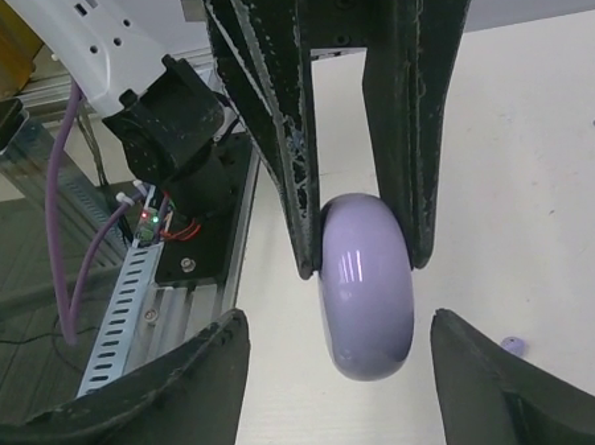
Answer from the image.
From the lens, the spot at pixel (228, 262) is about 477 mm away.
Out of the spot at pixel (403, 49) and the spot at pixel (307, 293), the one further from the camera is the spot at pixel (307, 293).
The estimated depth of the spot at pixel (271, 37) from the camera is 108 mm.
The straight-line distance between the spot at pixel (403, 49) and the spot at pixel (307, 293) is 334 mm.
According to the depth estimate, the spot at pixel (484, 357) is 100 mm from the camera.
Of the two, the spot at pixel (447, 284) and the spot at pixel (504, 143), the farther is the spot at pixel (504, 143).
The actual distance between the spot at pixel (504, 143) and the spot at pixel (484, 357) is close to 421 mm.
